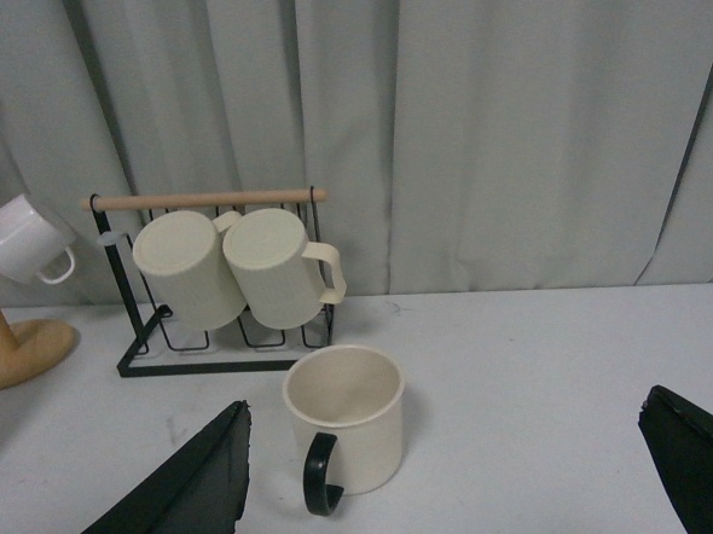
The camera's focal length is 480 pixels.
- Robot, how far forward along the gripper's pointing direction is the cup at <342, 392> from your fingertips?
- 25.5 centimeters.
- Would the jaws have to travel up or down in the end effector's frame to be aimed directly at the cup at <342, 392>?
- Down.
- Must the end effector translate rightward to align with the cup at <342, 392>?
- No.
